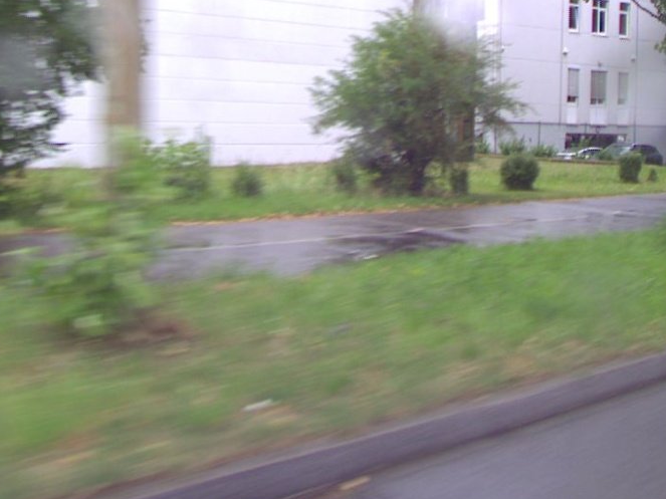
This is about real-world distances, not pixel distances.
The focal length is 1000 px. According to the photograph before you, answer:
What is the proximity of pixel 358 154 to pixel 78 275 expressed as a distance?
1367 centimetres

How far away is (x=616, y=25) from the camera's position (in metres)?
56.4

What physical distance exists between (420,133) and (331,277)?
9079 millimetres

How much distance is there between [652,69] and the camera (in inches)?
2343

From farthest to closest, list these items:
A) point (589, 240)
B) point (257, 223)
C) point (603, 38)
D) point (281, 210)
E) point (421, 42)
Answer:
point (603, 38)
point (421, 42)
point (281, 210)
point (257, 223)
point (589, 240)

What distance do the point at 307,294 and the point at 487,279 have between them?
198 cm

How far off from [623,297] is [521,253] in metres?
2.25

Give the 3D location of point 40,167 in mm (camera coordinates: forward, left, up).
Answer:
(24991, 7419, 2002)

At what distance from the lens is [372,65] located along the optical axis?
1870 cm

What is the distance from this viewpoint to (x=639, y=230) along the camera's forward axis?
46.8 ft

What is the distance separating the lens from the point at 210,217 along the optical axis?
1410 centimetres

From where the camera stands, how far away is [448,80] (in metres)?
18.5

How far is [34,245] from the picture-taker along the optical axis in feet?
19.2

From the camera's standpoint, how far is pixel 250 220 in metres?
14.2

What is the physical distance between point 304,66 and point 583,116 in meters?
27.8

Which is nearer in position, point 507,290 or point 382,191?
point 507,290

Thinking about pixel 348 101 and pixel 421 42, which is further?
pixel 348 101

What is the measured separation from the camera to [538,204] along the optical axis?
18925mm

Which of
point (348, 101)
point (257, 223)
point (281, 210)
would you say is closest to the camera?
point (257, 223)

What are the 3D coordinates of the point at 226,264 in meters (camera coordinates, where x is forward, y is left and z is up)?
(9.14, 0.98, -0.13)

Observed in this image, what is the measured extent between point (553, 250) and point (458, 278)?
2489 mm

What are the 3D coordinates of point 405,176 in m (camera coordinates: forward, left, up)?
(19.09, -1.38, 1.36)

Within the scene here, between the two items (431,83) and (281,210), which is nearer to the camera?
(281,210)
